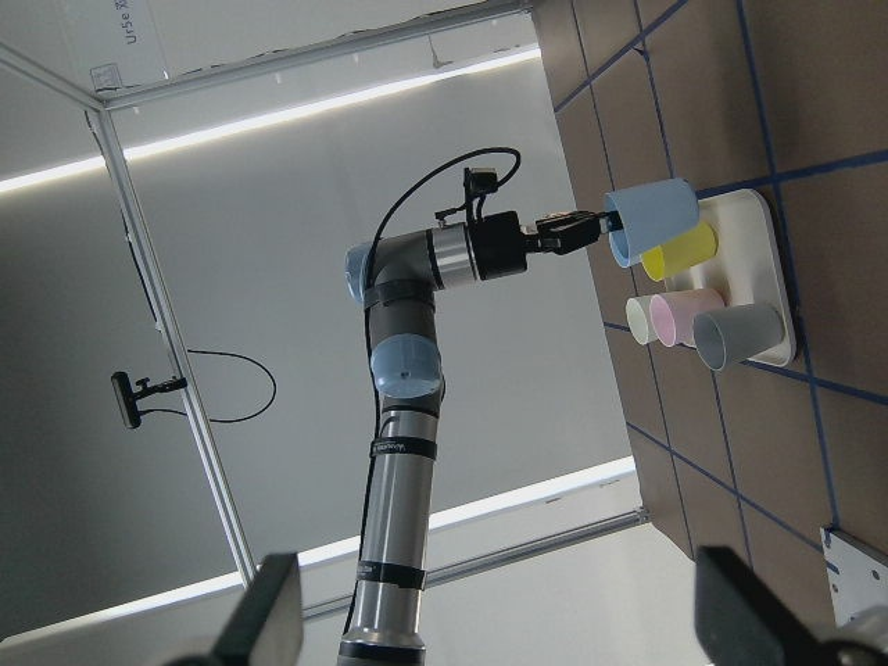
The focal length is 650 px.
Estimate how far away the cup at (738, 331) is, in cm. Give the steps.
Physical size ~ 6.2 cm
Opposite edges: (734, 307), (744, 358)
Size in pixels = sqrt((744 - 734)**2 + (358 - 307)**2) = 52 px
Depth = focal length * physical size / size in pixels = 650 * 6.2 / 52 = 77.5 cm
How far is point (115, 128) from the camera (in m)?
1.37
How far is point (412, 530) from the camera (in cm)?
72.7
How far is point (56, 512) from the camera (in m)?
2.66
